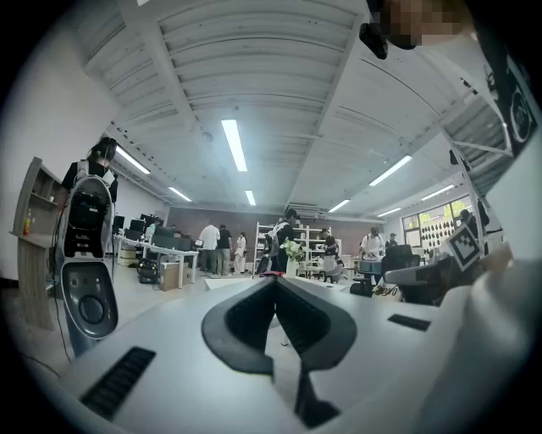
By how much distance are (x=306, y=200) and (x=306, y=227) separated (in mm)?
1063

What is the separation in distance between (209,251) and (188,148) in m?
2.777

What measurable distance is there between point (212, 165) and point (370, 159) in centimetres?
372.2

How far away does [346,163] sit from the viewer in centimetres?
256.0

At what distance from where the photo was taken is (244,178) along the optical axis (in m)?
3.543

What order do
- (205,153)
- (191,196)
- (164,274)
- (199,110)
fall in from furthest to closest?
(191,196), (205,153), (164,274), (199,110)

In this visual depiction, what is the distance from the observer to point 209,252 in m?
3.498

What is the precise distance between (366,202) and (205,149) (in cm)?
547.9

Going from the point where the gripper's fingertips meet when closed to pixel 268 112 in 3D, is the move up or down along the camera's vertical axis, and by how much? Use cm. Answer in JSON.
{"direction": "up", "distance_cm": 162.1}

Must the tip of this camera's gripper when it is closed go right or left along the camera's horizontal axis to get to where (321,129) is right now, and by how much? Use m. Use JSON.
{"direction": "right", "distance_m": 0.739}

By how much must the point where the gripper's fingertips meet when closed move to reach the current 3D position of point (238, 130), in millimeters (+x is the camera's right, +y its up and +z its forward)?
(-478, 1234, 1435)

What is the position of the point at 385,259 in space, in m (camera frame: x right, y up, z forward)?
(1.544, -0.594, 1.359)

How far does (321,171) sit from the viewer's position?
9.867 feet

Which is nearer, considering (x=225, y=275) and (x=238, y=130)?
(x=238, y=130)

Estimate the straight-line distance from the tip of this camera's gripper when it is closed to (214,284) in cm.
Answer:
80.8

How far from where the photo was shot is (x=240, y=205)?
17.279 feet

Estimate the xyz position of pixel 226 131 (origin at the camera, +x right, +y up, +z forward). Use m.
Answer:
(-0.635, 1.170, 1.525)

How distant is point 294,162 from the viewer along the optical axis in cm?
277.3

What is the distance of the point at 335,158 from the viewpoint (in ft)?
8.061

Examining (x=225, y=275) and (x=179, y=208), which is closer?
(x=225, y=275)

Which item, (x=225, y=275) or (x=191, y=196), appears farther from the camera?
(x=191, y=196)

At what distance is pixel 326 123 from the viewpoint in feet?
5.090

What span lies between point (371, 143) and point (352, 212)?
3967mm

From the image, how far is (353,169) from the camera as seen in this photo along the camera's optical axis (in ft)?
9.053

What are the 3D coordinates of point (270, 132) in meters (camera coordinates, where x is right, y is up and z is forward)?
(-0.031, 1.345, 1.840)

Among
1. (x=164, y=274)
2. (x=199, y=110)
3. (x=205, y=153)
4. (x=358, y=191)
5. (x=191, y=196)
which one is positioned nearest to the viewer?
(x=199, y=110)

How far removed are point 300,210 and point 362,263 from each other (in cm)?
311.0
